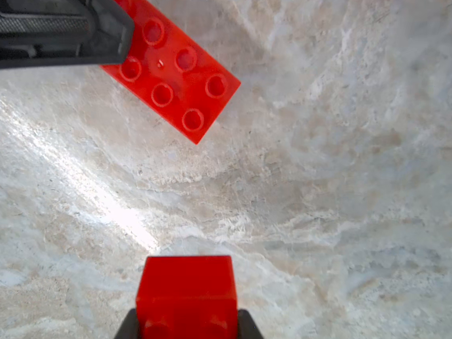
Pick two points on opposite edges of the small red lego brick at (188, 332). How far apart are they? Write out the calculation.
Real size: about 2.9 cm
Endpoints: (140, 332), (237, 332)
Apparent size = 237 - 140 = 97 px
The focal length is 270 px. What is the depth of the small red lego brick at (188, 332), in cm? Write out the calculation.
Distance from the camera = focal length * real size / apparent size = 270 * 2.9 / 97 = 8.1 cm
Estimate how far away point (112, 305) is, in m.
0.187
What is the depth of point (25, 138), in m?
0.160
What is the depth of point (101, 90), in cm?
15.2
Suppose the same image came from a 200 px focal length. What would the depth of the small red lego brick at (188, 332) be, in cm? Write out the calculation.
Distance from the camera = focal length * real size / apparent size = 200 * 2.9 / 97 = 6.0 cm
